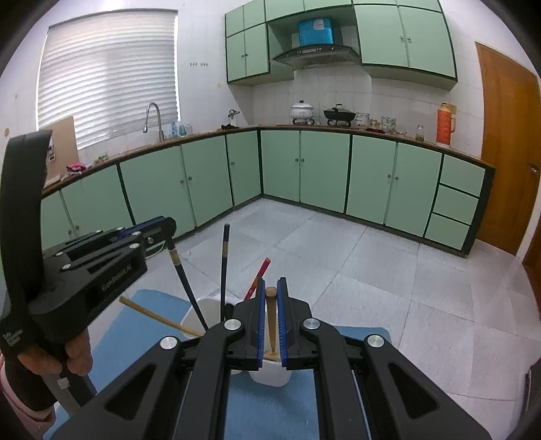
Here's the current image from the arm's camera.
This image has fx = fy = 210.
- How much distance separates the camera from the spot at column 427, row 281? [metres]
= 1.018
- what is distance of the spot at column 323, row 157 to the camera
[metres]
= 1.630
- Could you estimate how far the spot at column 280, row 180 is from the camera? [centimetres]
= 203.4
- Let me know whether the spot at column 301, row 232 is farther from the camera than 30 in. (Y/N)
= Y.
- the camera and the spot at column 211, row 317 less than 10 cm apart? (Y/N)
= N.
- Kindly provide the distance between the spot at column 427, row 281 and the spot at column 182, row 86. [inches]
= 104.0
